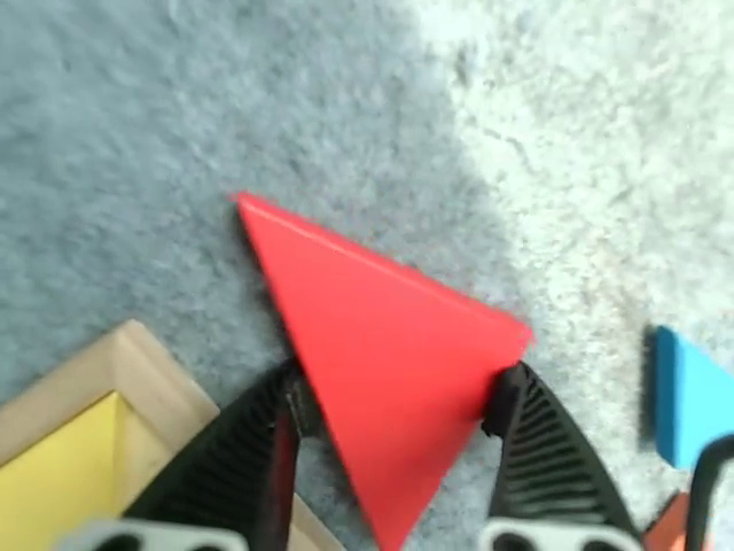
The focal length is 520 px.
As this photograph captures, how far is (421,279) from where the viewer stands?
0.352 feet

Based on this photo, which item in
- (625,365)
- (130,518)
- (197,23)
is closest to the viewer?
(130,518)

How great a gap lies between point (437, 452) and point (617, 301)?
54mm

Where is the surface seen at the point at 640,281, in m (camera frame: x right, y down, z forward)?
(0.059, 0.001, 0.118)

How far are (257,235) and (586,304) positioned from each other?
0.245ft

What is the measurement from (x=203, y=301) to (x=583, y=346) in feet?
0.29

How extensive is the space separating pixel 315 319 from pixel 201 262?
0.093ft

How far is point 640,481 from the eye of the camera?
0.14 metres

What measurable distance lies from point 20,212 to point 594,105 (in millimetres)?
118

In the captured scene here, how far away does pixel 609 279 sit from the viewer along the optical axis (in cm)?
11.7

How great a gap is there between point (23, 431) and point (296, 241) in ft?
0.24

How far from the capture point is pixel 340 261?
101mm

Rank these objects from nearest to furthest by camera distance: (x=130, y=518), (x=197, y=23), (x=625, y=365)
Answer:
(x=130, y=518) < (x=197, y=23) < (x=625, y=365)

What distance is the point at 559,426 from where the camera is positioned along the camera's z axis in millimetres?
97

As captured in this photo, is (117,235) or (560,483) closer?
(560,483)

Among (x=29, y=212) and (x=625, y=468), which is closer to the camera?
(x=29, y=212)

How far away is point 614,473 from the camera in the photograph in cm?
13.5

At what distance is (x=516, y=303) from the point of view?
4.63 inches

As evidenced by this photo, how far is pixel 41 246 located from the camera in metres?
0.11

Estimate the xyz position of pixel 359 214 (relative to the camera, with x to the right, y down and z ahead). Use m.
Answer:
(-0.004, -0.013, 0.109)

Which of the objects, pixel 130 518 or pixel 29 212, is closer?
pixel 130 518

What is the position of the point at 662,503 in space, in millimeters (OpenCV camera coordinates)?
(75, 61, 139)

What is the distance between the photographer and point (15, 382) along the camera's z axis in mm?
117
